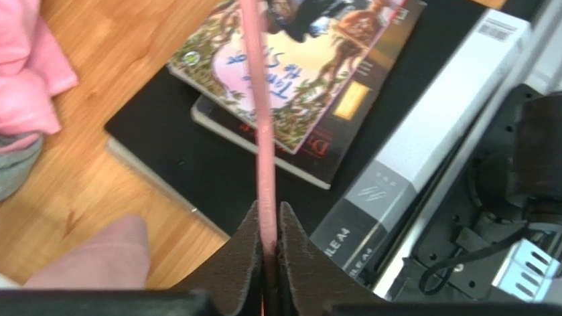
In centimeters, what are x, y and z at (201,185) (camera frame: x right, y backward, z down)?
(-6.7, -36.2, 2.3)

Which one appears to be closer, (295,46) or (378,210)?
(378,210)

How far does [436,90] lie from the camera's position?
381 millimetres

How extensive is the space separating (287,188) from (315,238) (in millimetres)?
48

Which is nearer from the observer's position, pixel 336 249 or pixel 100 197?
pixel 336 249

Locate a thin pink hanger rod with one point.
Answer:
[251,34]

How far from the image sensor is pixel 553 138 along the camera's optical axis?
27.1 cm

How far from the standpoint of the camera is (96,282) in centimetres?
25.0

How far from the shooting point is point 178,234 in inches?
14.45

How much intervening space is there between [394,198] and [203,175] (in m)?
0.158

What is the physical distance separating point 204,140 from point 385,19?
0.193 m

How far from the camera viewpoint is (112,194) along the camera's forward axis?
368 millimetres

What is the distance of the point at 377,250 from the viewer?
0.355m

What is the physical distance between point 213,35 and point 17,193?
213 mm

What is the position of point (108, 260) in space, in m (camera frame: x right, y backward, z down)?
(-0.104, -0.258, 0.062)

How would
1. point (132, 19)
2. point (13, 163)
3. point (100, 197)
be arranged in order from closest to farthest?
1. point (13, 163)
2. point (100, 197)
3. point (132, 19)

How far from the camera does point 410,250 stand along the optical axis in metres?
0.378

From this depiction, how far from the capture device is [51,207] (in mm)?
361
